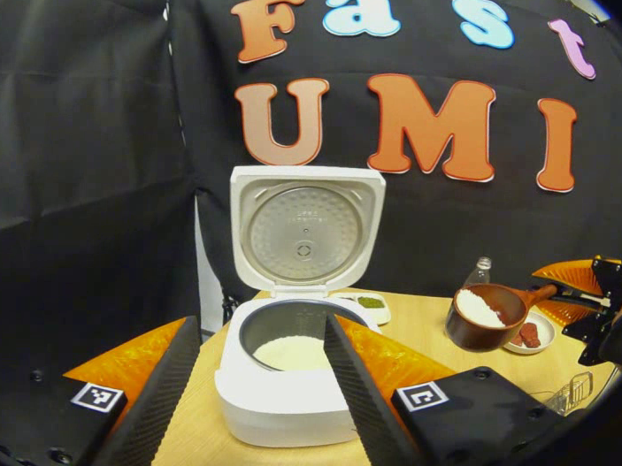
**Question:** Between the spot at (x=416, y=21) and the spot at (x=170, y=16), which is at greater depth?
(A) the spot at (x=416, y=21)
(B) the spot at (x=170, y=16)
**Answer:** (B) the spot at (x=170, y=16)

**Question:** The spot at (x=276, y=275) — depth?
(A) 51.4 cm
(B) 343.3 cm
(C) 96.8 cm
(D) 182.3 cm
**Answer:** (A) 51.4 cm

**Question:** Camera-to-spot at (x=349, y=106) range?
(A) 73.6 cm
(B) 40.3 cm
**Answer:** (A) 73.6 cm

**Question:** Does the gap between the lens and the spot at (x=275, y=328) exceed 110 cm?
(A) Yes
(B) No
**Answer:** (B) No

